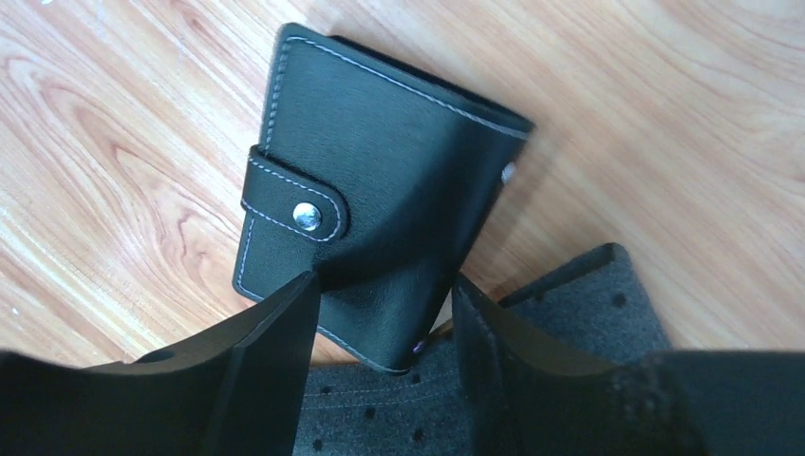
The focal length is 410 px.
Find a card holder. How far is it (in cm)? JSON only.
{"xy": [383, 151], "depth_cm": 11.9}
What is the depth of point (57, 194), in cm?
18.9
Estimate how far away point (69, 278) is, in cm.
20.8
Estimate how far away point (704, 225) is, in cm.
12.5
